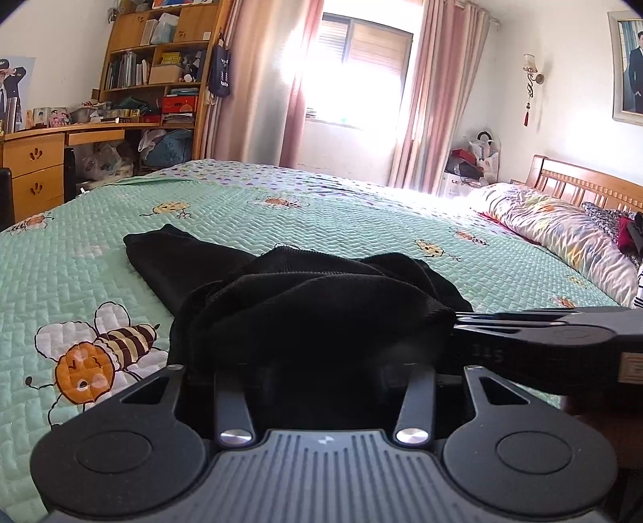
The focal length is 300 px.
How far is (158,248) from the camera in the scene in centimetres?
35.3

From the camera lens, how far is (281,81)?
2.01 meters

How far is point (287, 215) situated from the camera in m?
0.68

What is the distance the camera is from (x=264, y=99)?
204.3 cm

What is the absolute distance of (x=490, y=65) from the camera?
2023mm

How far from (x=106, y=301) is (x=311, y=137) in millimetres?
2408

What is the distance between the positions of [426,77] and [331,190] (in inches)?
72.52

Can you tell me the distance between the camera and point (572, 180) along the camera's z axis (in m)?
1.31

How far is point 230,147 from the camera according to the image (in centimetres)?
213.1

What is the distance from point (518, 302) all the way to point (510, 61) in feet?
9.08

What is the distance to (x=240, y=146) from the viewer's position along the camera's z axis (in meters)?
2.13

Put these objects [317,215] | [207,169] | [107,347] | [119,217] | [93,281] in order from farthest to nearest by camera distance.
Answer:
1. [207,169]
2. [317,215]
3. [119,217]
4. [93,281]
5. [107,347]

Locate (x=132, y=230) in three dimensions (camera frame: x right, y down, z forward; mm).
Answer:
(-336, -83, 441)

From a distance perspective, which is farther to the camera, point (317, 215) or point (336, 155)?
point (336, 155)

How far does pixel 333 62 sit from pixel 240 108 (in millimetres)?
1316

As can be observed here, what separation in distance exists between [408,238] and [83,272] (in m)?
0.64

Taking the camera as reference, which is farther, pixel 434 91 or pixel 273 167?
pixel 434 91

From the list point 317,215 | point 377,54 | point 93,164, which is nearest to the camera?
point 317,215

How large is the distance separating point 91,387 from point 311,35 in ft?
8.80

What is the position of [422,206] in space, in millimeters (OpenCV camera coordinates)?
(432, -322, 1272)

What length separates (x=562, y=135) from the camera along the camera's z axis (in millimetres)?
1448

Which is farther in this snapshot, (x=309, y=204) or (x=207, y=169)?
(x=207, y=169)

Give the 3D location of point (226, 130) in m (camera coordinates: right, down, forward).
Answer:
(-0.785, -1.162, 2.075)
